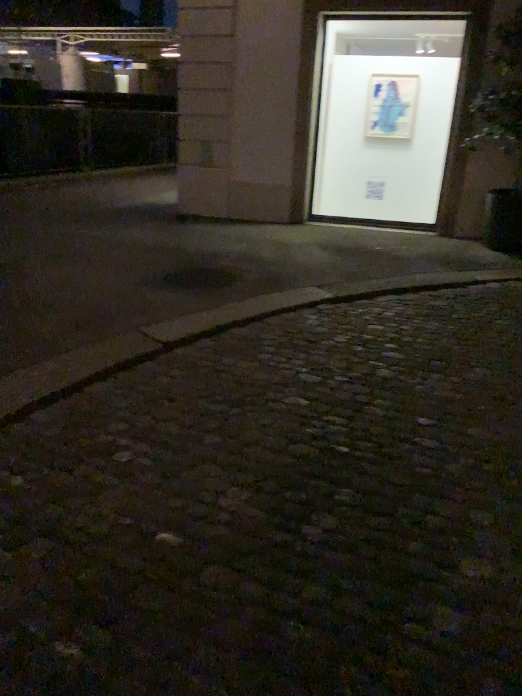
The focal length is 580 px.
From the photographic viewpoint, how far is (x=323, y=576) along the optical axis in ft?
5.79

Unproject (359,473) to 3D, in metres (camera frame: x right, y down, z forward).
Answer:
(0.39, 0.52, 2.28)

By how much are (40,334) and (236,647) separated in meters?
2.45

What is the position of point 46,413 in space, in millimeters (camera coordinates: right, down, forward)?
(-1010, 344, 2729)

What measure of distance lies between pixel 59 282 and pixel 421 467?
3081 mm

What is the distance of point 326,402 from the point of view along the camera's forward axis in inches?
112

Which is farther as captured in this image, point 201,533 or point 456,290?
point 456,290

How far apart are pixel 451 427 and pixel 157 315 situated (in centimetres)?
209

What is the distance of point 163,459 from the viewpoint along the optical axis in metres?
2.38

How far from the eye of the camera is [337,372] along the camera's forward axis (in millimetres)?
3160

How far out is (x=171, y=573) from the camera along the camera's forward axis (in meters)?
1.77

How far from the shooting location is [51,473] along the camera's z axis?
2.28 metres

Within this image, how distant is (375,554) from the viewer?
6.07ft

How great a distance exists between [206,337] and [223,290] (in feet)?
2.85

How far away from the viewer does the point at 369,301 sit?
433 cm

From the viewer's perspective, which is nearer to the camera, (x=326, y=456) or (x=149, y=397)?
(x=326, y=456)

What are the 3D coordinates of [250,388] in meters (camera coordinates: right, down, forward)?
(-0.05, 0.25, 2.98)

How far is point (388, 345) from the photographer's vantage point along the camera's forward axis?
3.52 metres

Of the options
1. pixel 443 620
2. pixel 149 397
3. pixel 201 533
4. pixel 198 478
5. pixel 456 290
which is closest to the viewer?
pixel 443 620

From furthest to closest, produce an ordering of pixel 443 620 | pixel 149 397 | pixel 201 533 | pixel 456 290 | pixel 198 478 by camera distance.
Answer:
pixel 456 290
pixel 149 397
pixel 198 478
pixel 201 533
pixel 443 620

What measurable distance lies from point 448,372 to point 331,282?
181 centimetres

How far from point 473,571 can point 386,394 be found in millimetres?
1219

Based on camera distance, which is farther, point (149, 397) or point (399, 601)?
point (149, 397)
